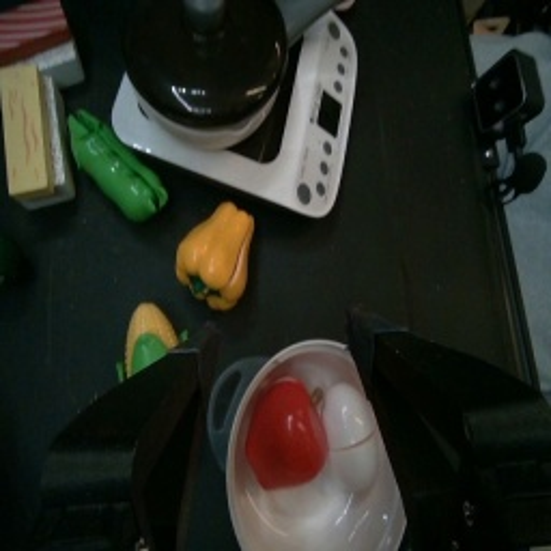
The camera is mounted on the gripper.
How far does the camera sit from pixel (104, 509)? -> about 0.068 m
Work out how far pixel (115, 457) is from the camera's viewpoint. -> about 0.070 m
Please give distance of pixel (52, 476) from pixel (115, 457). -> about 0.013 m
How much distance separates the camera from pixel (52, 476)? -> about 0.068 m
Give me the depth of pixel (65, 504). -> about 0.068 m
